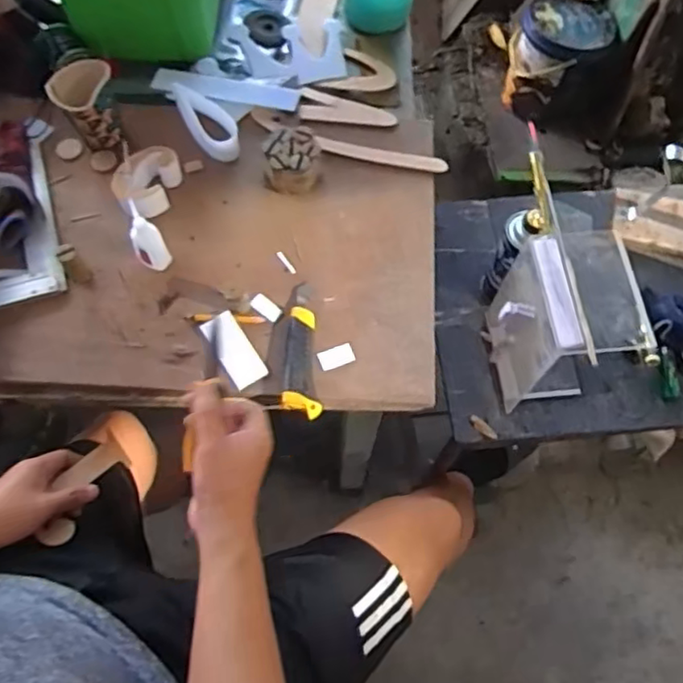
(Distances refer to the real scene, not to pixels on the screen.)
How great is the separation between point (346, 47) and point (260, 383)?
1.799 ft

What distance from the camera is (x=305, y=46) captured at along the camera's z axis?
0.946 metres

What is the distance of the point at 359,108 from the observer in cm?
88.1

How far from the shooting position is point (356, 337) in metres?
0.742

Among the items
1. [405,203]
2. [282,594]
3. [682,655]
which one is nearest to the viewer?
[282,594]

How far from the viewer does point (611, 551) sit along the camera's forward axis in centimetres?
137.2

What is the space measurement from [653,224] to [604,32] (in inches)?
29.89

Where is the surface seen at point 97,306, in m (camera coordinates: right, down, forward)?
(-0.294, -0.042, 0.757)

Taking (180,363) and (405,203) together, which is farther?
(405,203)

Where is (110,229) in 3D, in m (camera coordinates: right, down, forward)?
(-0.290, -0.140, 0.791)

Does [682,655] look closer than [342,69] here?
No

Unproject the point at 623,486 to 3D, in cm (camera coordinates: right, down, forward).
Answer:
(66.6, 34.3, 148.5)

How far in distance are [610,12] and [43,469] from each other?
161.8 centimetres

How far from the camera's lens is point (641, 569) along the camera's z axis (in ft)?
4.471

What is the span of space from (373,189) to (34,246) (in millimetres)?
430

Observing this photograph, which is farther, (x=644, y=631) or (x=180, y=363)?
(x=644, y=631)

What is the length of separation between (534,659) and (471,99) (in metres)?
1.415

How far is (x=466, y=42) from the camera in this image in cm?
182.2

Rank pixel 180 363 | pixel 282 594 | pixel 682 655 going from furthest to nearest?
pixel 682 655 > pixel 180 363 > pixel 282 594

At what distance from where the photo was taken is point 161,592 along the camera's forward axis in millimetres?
604

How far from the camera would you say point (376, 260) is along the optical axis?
30.86 inches

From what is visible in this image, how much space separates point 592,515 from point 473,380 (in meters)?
0.671

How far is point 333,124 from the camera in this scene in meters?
0.861
